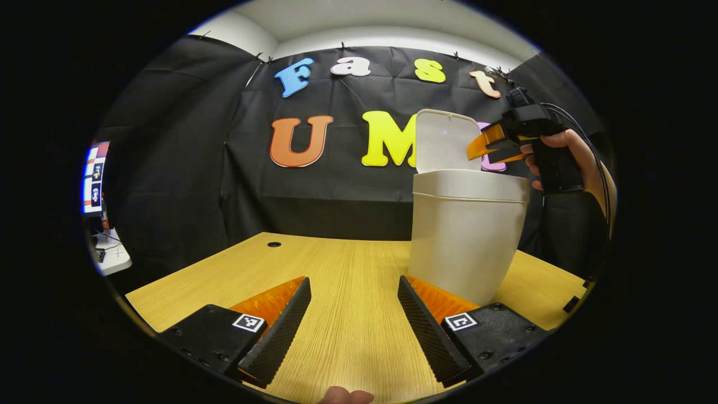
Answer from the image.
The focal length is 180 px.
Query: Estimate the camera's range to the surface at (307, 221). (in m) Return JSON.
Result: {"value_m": 0.723}
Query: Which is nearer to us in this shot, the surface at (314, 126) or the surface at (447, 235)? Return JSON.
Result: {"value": "surface at (447, 235)"}
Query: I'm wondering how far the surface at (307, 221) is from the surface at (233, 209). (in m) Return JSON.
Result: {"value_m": 0.385}
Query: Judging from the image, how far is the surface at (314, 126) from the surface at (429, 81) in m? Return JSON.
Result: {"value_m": 0.680}
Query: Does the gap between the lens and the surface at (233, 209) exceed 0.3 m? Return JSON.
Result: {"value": true}
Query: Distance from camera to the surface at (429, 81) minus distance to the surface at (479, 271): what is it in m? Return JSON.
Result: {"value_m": 0.463}
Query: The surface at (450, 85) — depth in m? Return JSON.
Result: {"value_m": 0.669}
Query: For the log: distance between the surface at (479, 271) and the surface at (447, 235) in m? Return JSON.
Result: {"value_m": 0.096}
